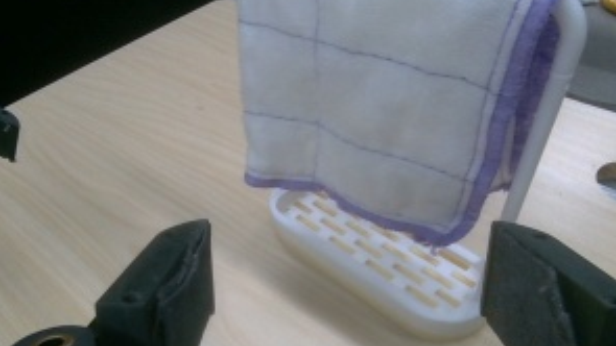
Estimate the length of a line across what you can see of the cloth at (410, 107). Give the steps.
Physical size ≈ 13.8 cm
Endpoints: (245, 107), (535, 107)
Size in pixels = 535 - 245 = 290 px
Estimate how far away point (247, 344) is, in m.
0.280
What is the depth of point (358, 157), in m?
0.221
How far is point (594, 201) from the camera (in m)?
0.331
